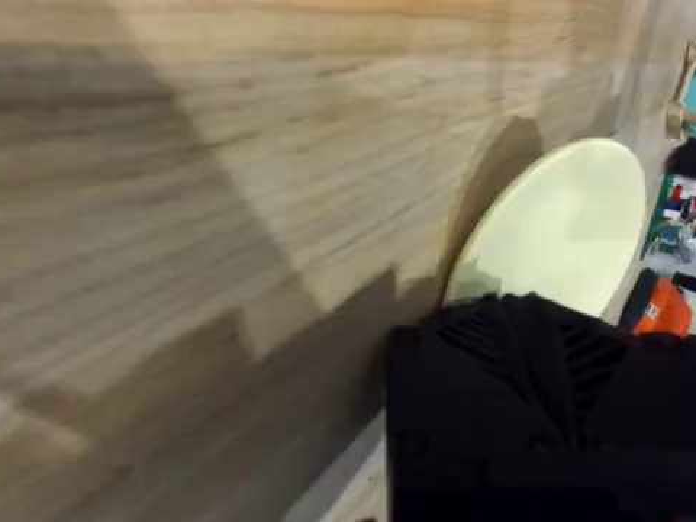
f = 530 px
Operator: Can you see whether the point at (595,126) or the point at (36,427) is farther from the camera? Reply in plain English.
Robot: The point at (595,126), by depth.
